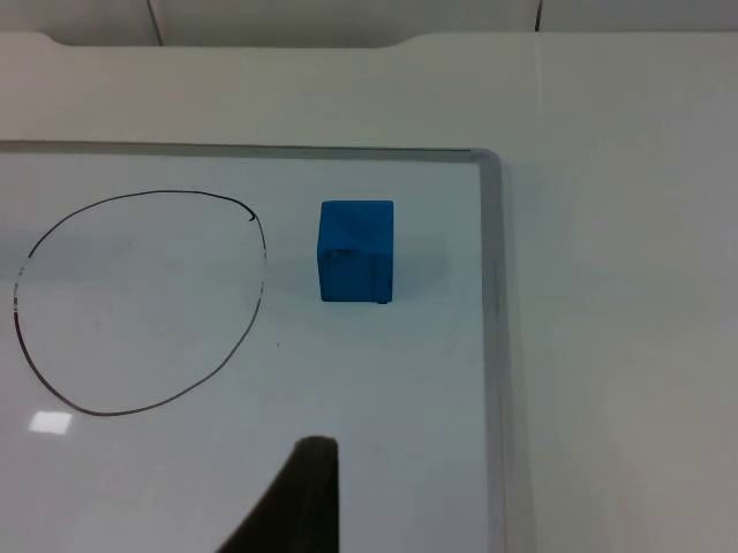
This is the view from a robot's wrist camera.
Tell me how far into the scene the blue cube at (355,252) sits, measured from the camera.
17.6 inches, roughly.
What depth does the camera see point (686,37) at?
Looks like 27.4 inches.
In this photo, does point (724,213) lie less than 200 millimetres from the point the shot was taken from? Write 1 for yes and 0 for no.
0
